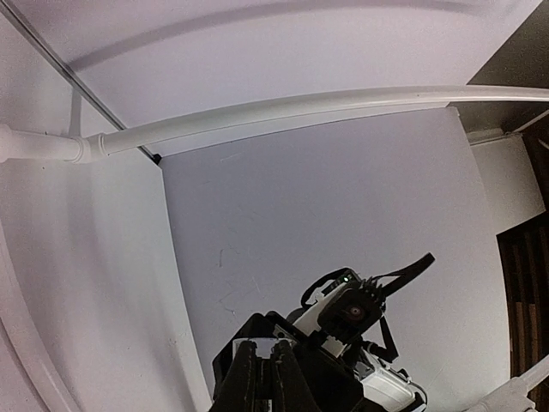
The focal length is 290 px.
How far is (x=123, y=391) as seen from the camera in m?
0.29

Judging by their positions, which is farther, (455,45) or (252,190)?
(252,190)

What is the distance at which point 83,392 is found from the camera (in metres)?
0.22

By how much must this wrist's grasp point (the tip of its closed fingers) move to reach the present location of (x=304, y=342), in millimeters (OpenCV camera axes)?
(31, 68, 135)

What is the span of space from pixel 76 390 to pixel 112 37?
1.431 ft

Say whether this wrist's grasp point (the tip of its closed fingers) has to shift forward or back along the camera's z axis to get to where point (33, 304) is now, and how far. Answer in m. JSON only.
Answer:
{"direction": "forward", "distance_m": 0.102}

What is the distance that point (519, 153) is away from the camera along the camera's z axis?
137.1 centimetres

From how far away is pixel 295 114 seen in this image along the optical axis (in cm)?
32.7

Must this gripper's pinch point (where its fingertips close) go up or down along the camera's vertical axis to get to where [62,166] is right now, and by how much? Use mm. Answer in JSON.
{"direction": "up", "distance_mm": 93}

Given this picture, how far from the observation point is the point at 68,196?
0.978 ft

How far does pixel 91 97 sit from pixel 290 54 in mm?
348

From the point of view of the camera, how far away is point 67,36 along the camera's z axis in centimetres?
28.7

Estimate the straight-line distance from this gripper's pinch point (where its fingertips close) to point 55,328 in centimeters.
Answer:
25.1

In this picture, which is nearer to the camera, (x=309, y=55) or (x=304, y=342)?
(x=304, y=342)

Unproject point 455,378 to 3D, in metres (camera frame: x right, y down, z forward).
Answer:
(0.584, 0.551, 0.656)

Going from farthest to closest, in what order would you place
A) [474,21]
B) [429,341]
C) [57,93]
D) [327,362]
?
[429,341] → [474,21] → [57,93] → [327,362]

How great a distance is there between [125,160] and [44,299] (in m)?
0.34

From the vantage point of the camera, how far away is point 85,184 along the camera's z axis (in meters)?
0.34

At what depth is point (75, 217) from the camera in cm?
30.6

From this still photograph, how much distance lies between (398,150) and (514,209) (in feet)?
3.94

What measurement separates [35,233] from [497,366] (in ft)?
3.98

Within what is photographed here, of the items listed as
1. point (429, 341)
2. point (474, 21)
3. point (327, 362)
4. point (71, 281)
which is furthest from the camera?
point (429, 341)

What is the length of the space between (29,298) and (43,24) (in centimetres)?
32.5

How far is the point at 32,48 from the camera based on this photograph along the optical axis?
9.18 inches

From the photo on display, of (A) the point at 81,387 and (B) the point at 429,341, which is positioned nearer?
(A) the point at 81,387

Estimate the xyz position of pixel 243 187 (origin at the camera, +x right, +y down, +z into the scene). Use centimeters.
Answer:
(-6.3, -3.5, 76.6)

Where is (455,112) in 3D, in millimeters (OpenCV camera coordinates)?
(654, -304, 836)
